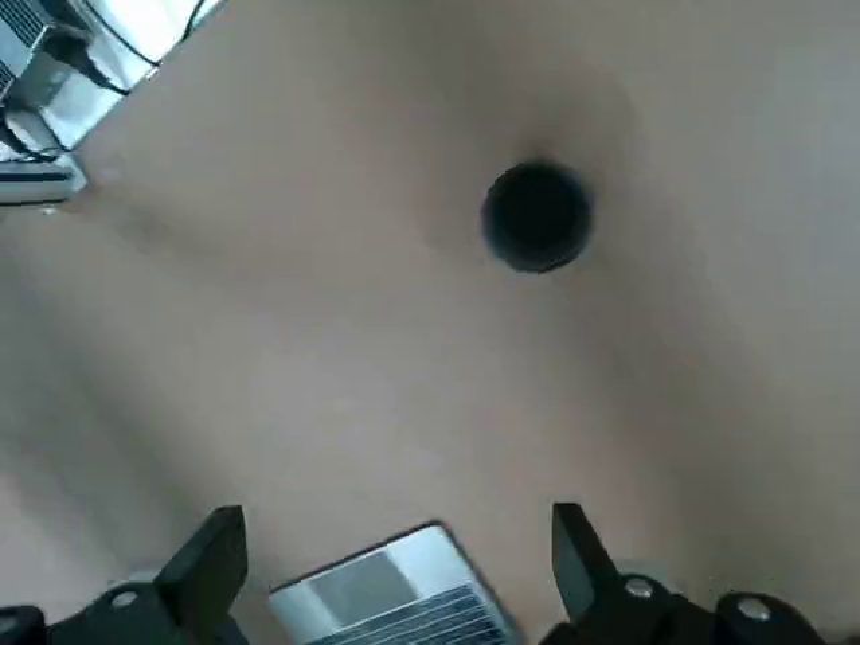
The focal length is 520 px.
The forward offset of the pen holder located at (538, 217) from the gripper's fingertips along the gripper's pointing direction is 14.1 inches.
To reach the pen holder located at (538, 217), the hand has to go right.
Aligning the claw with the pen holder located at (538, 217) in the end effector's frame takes 4.3 inches right and 4.6 inches up.
